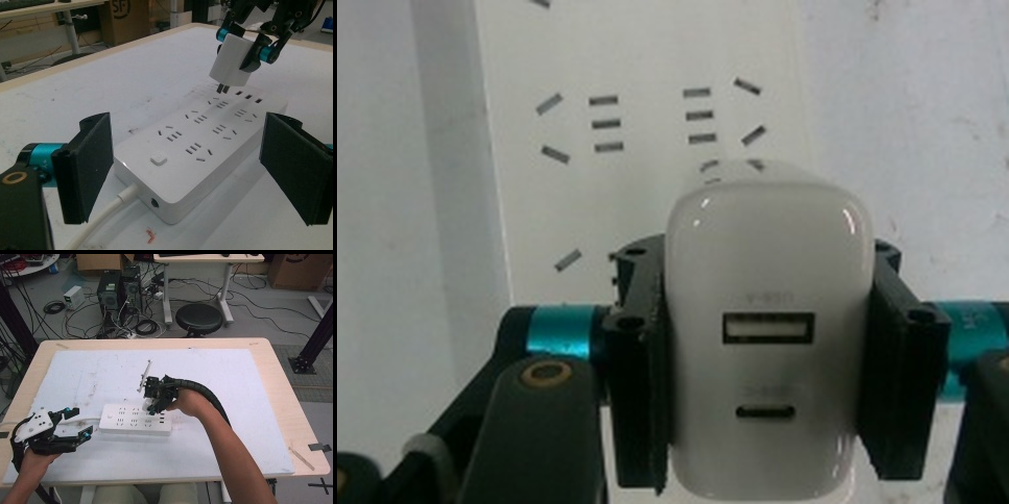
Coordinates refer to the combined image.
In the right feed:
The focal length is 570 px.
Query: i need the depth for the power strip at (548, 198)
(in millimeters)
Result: 151 mm
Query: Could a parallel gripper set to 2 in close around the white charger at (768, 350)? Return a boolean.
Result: True
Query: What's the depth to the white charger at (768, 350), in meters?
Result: 0.094 m
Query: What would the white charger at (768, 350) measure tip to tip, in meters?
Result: 0.055 m
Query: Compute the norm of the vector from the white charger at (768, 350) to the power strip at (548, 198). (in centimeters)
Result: 8.5 cm
